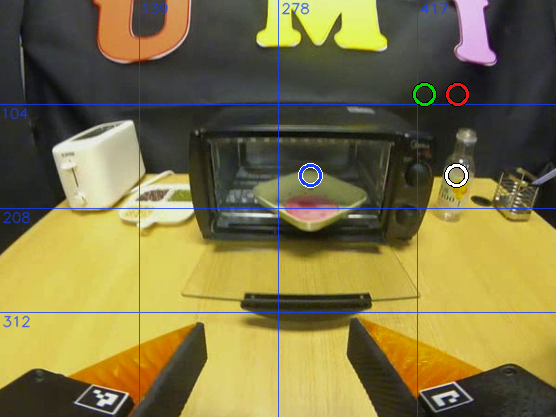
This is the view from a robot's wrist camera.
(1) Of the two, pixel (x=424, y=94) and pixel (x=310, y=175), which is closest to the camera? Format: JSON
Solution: {"value": "pixel (x=310, y=175)"}
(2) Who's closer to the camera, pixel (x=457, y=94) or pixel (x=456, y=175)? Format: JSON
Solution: {"value": "pixel (x=456, y=175)"}
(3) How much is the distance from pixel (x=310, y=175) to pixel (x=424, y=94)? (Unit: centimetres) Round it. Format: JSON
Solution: {"value_cm": 50}
